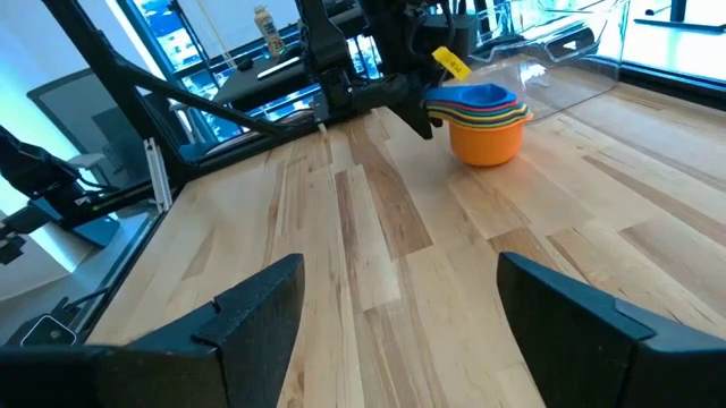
depth to the spot at (357, 331) - 29.9 cm
range to the orange cup at pixel (486, 143) - 39.7 cm
the spot at (589, 203) distance from lens - 32.6 cm
